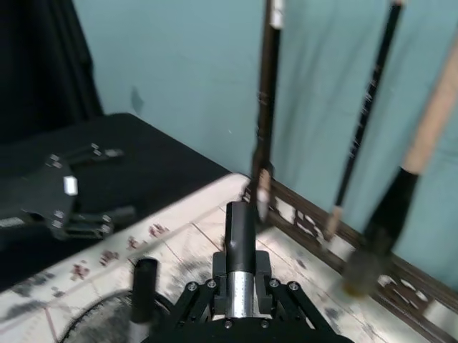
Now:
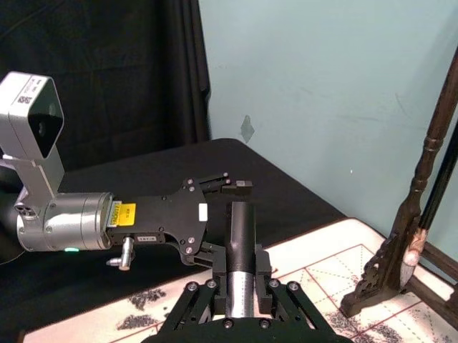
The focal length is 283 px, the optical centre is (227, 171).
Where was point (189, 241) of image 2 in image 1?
[58, 216]
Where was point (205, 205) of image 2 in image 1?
[71, 178]
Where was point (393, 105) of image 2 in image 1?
[251, 67]
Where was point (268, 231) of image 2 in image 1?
[159, 197]
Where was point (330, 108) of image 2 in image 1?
[204, 73]
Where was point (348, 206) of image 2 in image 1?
[233, 162]
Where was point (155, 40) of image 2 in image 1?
out of view
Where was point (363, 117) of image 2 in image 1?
[231, 79]
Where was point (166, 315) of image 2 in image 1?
[55, 294]
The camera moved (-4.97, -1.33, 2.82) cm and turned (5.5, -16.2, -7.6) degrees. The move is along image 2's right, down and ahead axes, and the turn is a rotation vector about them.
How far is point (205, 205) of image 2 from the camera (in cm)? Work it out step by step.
Match in image 1: (71, 178)
Lens distortion: small
Without the rotation = (71, 178) rotated by (-5.5, 16.2, 7.6) degrees = (162, 190)
Parallax in x = 162 − 205 = -43 px
Pixels from centre = 162 − 227 = -65 px
Depth = (focal length × move right − pixels from centre × move ahead) ÷ parallax = (283 × (-4.97) − (-65) × 2.82) ÷ (-43) = (-1406.51 − (-183.3)) ÷ (-43) = -1223.21 ÷ (-43) = 28.4 cm
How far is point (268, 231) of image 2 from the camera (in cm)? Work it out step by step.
Match in image 1: (159, 197)
Lens distortion: small
Without the rotation = (159, 197) rotated by (-5.5, 16.2, 7.6) degrees = (235, 220)
Parallax in x = 235 − 268 = -33 px
Pixels from centre = 235 − 227 = 8 px
Depth = (focal length × move right − pixels from centre × move ahead) ÷ parallax = (283 × (-4.97) − 8 × 2.82) ÷ (-33) = (-1406.51 − 22.56) ÷ (-33) = -1429.07 ÷ (-33) = 43.3 cm
